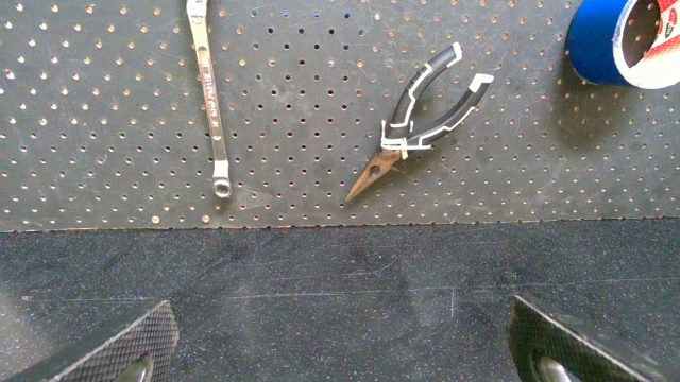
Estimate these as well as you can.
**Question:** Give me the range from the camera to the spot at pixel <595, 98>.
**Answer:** 33.7 cm

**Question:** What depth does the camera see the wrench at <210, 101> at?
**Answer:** 29.8 cm

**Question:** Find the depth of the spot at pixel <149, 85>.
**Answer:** 30.2 cm

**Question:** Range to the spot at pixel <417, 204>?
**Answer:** 37.5 cm

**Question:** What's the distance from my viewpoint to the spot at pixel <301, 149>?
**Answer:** 33.8 cm

